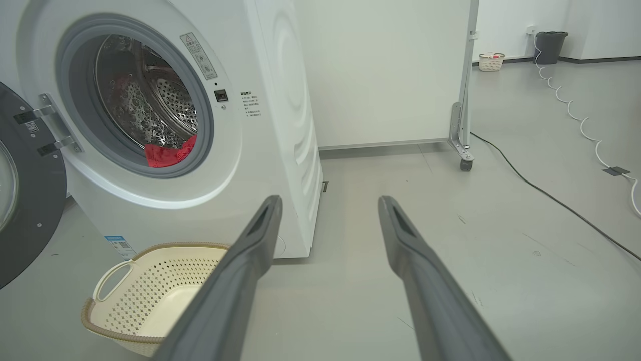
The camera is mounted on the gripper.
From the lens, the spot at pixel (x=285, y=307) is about 56 centimeters away.
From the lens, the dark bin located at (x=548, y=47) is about 210 centimeters away.
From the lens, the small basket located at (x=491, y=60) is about 228 centimeters away.
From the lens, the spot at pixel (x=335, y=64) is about 93 centimeters away.
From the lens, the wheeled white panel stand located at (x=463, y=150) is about 97 centimeters away.
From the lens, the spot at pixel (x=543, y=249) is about 59 centimeters away.
